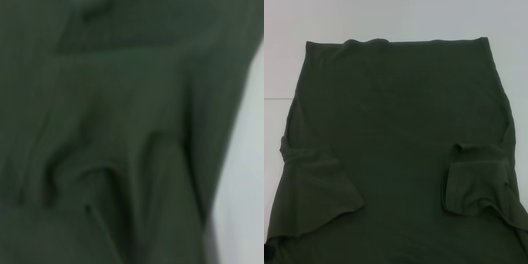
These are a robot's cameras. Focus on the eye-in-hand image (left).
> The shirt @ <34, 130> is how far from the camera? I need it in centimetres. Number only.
34.3
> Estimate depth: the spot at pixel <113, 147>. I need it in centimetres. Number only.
30.8
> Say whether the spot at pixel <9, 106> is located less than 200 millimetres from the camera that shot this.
no
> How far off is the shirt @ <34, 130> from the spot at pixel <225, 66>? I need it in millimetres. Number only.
139
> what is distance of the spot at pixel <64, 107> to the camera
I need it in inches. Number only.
13.2
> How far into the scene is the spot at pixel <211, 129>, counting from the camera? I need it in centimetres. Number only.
28.0
